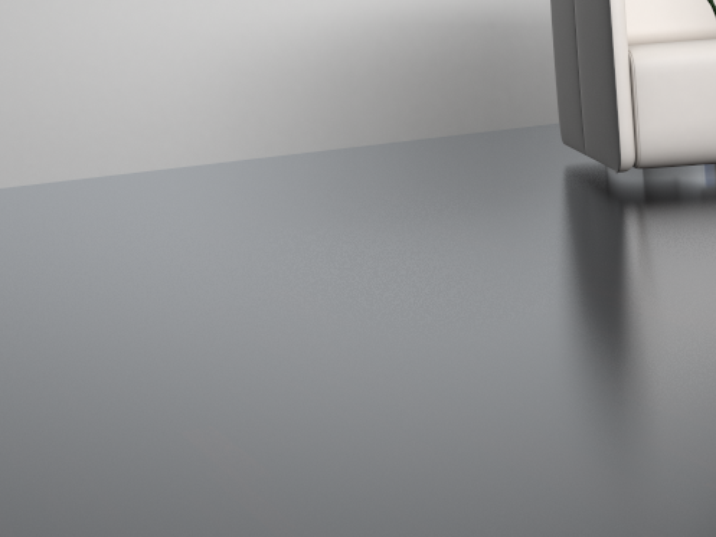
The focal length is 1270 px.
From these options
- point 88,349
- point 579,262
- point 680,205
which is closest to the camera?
point 88,349

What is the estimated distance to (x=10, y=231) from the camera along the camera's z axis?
347 centimetres

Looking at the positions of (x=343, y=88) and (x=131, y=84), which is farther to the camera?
(x=343, y=88)

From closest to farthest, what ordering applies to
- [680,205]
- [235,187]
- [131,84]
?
[680,205] → [235,187] → [131,84]

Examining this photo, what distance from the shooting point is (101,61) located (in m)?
4.58

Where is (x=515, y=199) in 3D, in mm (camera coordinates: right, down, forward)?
(416, -182, 3390)

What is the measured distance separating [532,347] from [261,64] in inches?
123

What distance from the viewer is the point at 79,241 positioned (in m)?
3.22

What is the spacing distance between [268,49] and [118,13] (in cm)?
60

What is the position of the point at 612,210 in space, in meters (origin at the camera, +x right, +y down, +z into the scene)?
(0.62, -0.14, 3.09)

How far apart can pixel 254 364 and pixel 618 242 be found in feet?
3.39

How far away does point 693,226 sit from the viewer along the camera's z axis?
9.21 feet

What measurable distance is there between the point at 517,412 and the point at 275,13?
345 centimetres

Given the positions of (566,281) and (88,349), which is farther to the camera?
(566,281)

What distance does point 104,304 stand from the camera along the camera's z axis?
2.45 metres

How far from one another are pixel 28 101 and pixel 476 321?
2.83m

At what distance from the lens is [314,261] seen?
273 centimetres

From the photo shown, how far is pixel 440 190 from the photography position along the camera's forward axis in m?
3.65

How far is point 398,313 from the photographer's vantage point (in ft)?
7.25

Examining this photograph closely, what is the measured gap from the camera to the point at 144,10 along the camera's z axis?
15.2 ft

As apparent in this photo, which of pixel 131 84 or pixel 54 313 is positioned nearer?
pixel 54 313

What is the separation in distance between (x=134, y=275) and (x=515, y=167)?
1.69m

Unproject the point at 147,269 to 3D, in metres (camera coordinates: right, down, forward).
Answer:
(-0.45, 0.00, 2.77)
